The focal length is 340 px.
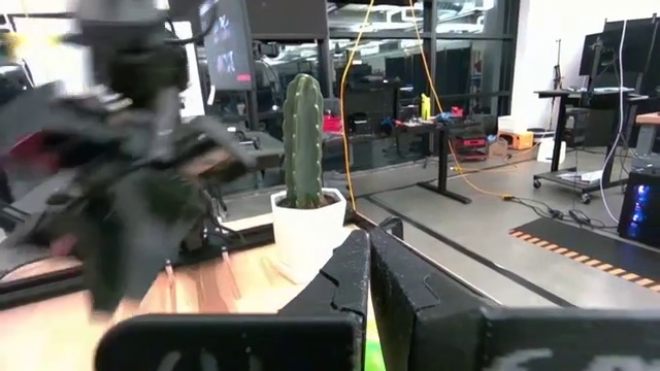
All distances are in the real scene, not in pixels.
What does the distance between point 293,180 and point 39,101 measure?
40.1 centimetres

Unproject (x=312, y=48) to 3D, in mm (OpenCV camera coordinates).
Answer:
(-272, -1592, 3904)

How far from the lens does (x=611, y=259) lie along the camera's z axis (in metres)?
2.247

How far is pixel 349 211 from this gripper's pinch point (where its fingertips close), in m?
0.761

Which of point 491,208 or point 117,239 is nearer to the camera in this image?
point 117,239

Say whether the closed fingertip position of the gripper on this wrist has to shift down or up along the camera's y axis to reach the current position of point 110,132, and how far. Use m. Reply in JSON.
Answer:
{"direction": "up", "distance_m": 0.056}

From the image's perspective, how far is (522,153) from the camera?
204.24 inches

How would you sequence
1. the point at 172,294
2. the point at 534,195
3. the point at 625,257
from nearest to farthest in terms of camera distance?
the point at 172,294
the point at 625,257
the point at 534,195

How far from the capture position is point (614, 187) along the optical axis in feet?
10.699

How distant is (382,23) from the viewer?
4272 mm

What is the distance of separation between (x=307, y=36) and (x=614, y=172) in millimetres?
3477

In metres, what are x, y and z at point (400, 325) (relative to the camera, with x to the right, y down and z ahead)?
(0.013, 0.029, 0.070)

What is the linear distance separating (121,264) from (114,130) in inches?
3.83

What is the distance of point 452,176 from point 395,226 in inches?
147.30

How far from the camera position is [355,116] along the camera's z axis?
2.559 meters

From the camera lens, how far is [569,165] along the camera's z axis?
12.752ft

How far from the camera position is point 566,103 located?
132.65 inches

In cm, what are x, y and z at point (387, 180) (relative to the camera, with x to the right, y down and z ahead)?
(64.8, -6.5, 430.4)

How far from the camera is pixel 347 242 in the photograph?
93 millimetres

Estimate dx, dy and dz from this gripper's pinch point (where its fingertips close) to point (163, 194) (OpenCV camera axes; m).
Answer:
(-0.127, -0.013, 0.117)

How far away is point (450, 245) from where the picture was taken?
2.580 metres

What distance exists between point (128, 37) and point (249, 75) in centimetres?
82.1

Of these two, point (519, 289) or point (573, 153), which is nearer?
point (519, 289)

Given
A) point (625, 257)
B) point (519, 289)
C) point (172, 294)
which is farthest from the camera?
point (625, 257)

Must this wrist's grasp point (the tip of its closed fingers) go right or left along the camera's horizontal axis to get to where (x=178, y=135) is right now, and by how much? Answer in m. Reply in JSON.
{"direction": "left", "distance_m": 0.112}

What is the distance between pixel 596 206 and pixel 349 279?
3.868 m
